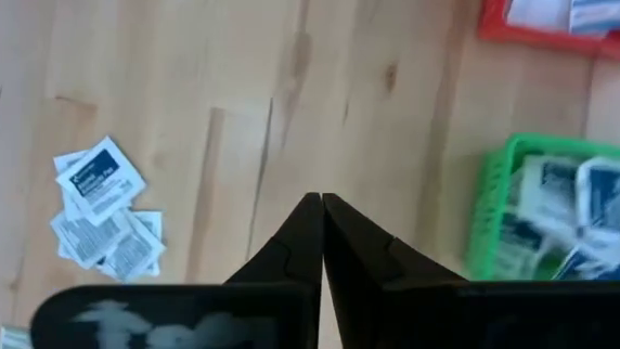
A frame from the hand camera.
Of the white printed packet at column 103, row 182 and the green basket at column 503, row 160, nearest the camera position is the green basket.
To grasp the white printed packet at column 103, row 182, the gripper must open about 5 centimeters.
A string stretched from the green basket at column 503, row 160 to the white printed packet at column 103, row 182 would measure 28 centimeters.
